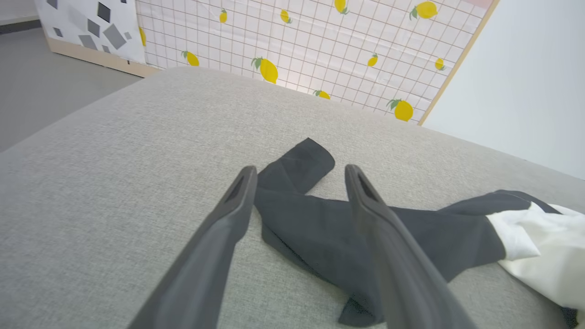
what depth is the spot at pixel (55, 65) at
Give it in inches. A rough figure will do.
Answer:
Estimated at 38 inches.
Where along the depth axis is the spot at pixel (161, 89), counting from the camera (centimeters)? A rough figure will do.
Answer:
Its depth is about 34 centimeters.
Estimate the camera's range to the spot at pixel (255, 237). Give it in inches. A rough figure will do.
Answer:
Maybe 7 inches.
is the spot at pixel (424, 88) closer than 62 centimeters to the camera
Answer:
no
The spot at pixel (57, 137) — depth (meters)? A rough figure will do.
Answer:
It's roughly 0.23 meters from the lens.
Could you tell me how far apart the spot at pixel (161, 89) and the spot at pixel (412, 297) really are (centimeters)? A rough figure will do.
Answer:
Somewhere around 39 centimeters.
